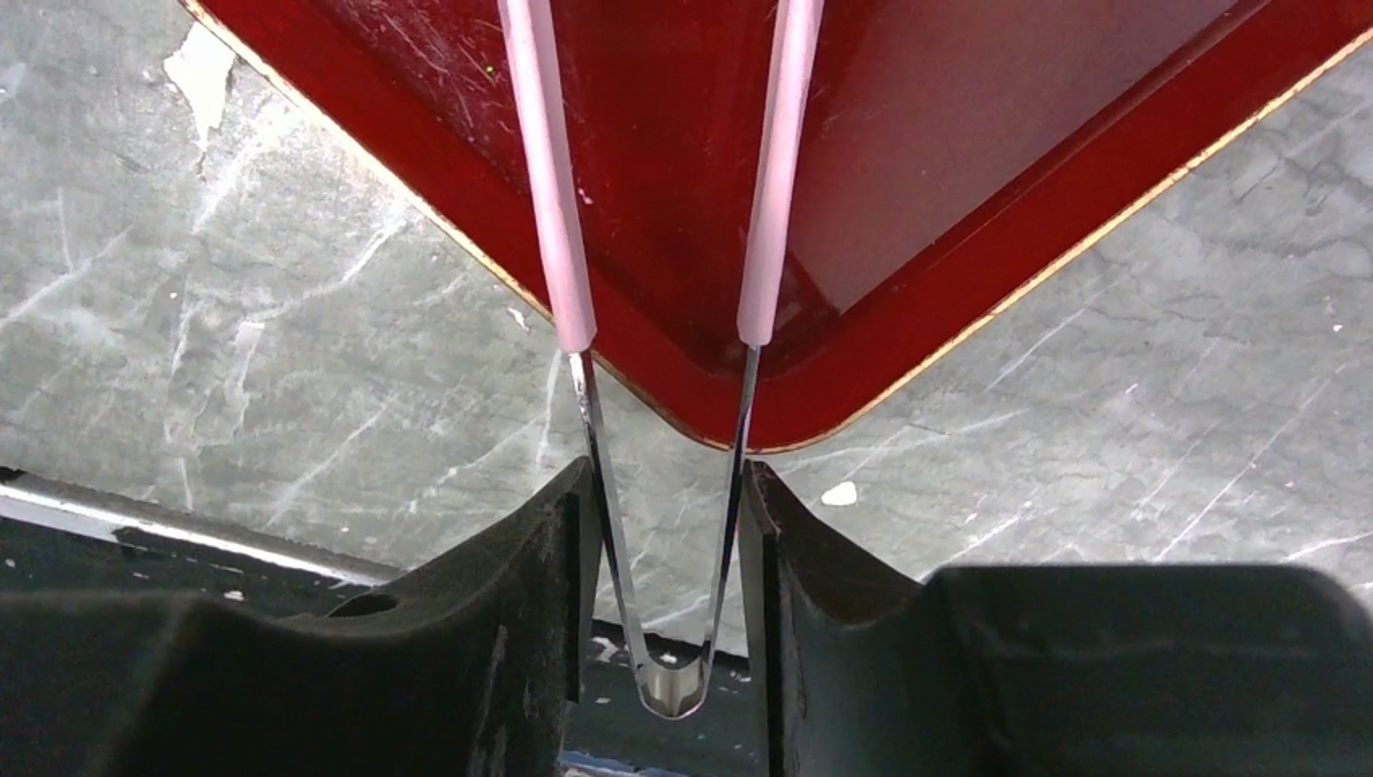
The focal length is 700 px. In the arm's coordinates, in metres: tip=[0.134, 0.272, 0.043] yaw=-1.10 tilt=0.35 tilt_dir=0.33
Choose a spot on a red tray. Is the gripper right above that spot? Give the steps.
Red tray: pixel (972, 162)
Going straight down, the gripper lands at: (671, 439)
Offset right in the picture: about 0.068 m
Offset up in the picture: about 0.056 m
Picture right, in the arm's axes = (cos(yaw), sin(yaw)) = (cos(-1.10), sin(-1.10)) = (0.454, -0.891)
Picture up, in the arm's axes = (-sin(yaw), cos(yaw)) = (0.891, 0.454)
Move = offset right * picture right + offset up * picture up = 0.068 * (0.454, -0.891) + 0.056 * (0.891, 0.454) = (0.081, -0.035) m
Target = tip + move = (0.134, 0.272) + (0.081, -0.035) = (0.215, 0.237) m
Length of the move = sqrt(0.081^2 + (-0.035)^2) = 0.088 m
Lined up (within 0.02 m)? 0.088 >= 0.02, so no
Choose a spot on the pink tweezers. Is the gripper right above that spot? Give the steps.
Pink tweezers: pixel (551, 211)
Going straight down, the gripper lands at: (671, 439)
Offset right in the picture: about -0.019 m
Offset up in the picture: about 0.058 m
Picture right, in the arm's axes = (cos(yaw), sin(yaw)) = (cos(-1.10), sin(-1.10)) = (0.454, -0.891)
Picture up, in the arm's axes = (-sin(yaw), cos(yaw)) = (0.891, 0.454)
Move = offset right * picture right + offset up * picture up = -0.019 * (0.454, -0.891) + 0.058 * (0.891, 0.454) = (0.043, 0.043) m
Target = tip + move = (0.134, 0.272) + (0.043, 0.043) = (0.177, 0.315) m
Length of the move = sqrt(0.043^2 + 0.043^2) = 0.061 m
Lined up (within 0.02 m)? 0.061 >= 0.02, so no
